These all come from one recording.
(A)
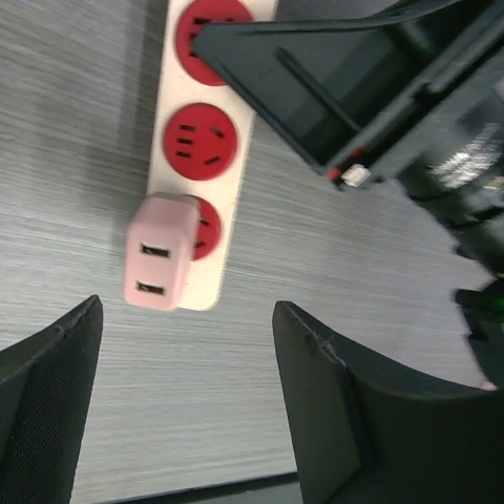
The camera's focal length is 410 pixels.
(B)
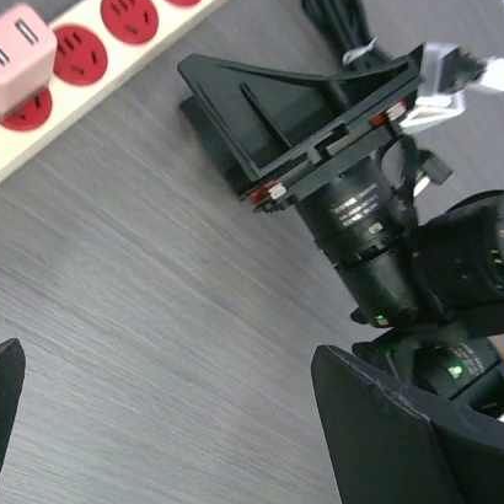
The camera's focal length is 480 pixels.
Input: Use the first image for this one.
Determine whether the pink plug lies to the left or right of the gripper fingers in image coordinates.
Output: left
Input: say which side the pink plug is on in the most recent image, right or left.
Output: left
